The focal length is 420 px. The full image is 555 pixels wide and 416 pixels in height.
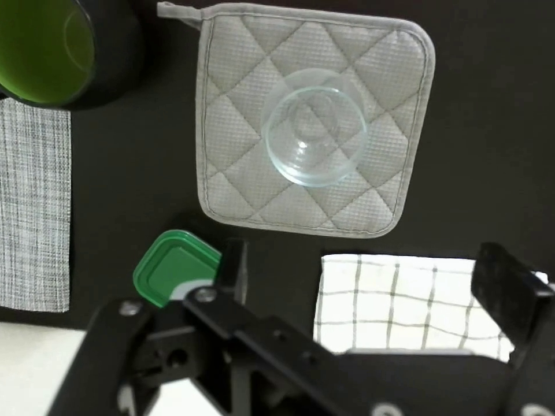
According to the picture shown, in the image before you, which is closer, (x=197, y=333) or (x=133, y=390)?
(x=133, y=390)

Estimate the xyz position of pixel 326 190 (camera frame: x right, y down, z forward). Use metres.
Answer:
(0.050, -0.017, 0.425)

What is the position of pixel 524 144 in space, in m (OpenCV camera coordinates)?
(0.232, -0.060, 0.400)

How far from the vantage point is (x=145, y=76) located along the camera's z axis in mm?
394

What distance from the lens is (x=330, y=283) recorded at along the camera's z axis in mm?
460

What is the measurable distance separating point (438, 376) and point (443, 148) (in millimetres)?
353

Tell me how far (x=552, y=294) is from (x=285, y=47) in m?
0.312

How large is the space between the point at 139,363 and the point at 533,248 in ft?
1.497

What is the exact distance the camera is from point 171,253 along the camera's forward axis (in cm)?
42.9

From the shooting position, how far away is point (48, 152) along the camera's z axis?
16.87 inches

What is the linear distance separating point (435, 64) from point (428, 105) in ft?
0.119

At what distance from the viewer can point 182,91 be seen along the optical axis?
39.8 cm

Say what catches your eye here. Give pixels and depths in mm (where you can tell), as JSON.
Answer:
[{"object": "glass", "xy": [316, 138]}, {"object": "mat", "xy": [302, 211], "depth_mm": 435}]

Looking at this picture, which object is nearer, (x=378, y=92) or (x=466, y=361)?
(x=466, y=361)

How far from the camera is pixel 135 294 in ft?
1.600

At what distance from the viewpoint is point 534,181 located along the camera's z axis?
41.3 centimetres

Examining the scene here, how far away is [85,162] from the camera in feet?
1.413

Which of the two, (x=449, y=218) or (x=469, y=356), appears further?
(x=449, y=218)
